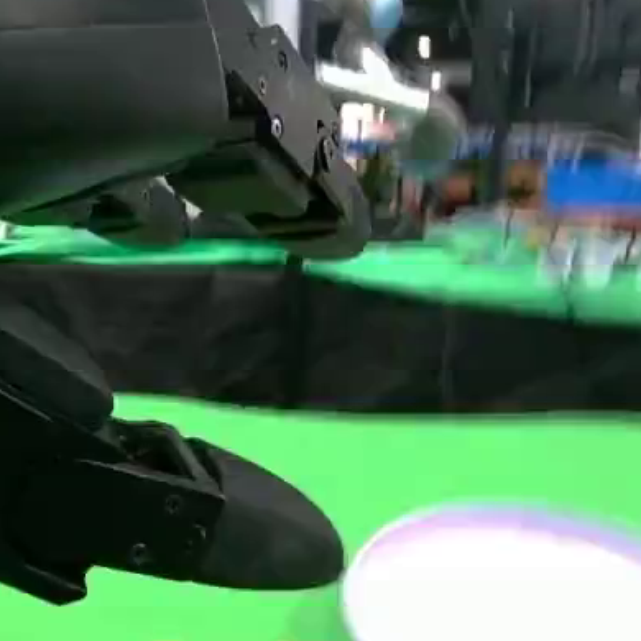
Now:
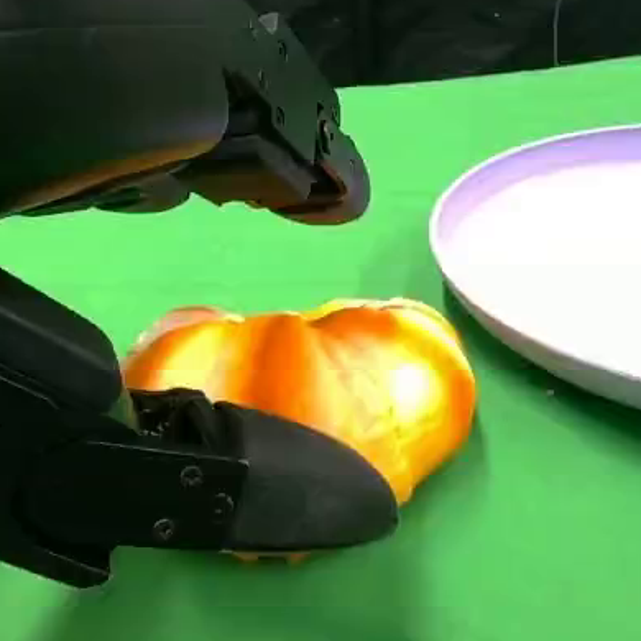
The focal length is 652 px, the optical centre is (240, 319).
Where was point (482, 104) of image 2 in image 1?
[383, 454]
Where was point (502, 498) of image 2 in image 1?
out of view
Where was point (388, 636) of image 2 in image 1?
out of view
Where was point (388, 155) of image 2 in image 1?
[308, 494]
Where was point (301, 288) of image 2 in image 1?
[236, 626]
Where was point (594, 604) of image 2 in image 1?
out of view
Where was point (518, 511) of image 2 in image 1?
out of view
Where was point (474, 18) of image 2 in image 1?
[378, 354]
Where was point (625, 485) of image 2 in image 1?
out of view
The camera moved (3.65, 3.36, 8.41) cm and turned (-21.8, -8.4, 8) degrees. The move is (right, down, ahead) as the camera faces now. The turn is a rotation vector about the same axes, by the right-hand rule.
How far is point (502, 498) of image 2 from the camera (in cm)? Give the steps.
Same point in image 1: out of view, so can't triangulate
Depth ≈ 16.7 cm
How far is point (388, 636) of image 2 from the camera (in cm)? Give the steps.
Same point in image 1: out of view, so can't triangulate
Depth ≈ 14.1 cm
